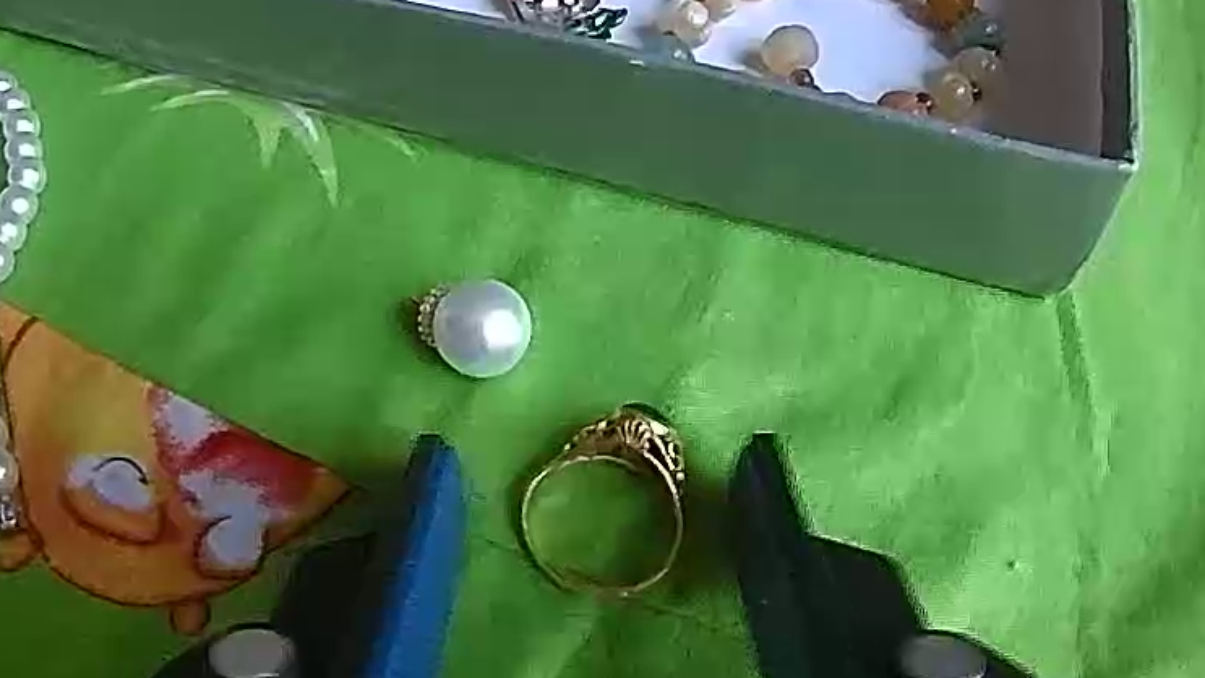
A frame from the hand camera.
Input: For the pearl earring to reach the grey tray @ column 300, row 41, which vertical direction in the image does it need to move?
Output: up
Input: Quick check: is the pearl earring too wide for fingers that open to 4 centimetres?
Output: no
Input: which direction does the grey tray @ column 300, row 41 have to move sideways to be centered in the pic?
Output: right
